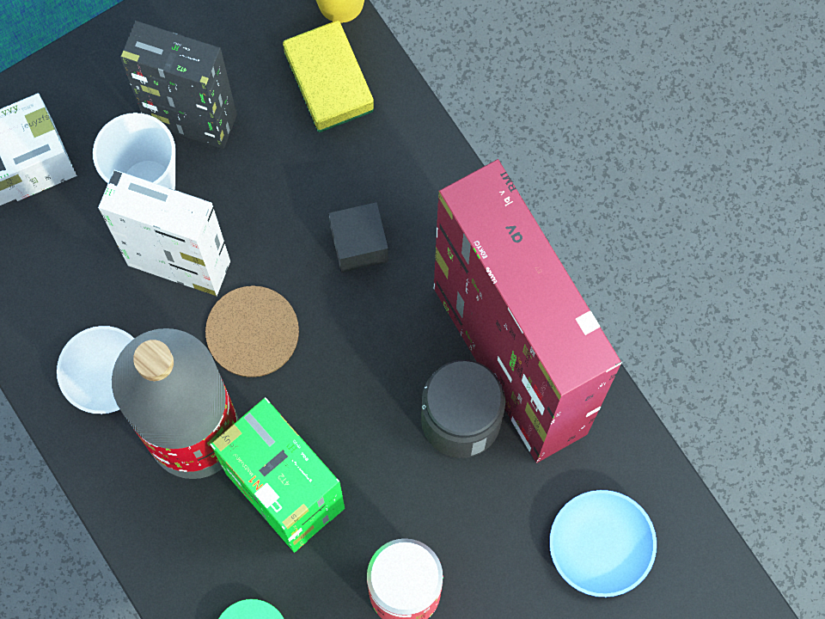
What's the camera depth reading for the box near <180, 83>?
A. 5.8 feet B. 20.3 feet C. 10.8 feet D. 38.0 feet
A. 5.8 feet
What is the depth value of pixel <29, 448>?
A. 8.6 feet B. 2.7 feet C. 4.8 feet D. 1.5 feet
A. 8.6 feet
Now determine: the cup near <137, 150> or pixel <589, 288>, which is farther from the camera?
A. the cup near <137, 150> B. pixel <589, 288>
B. pixel <589, 288>
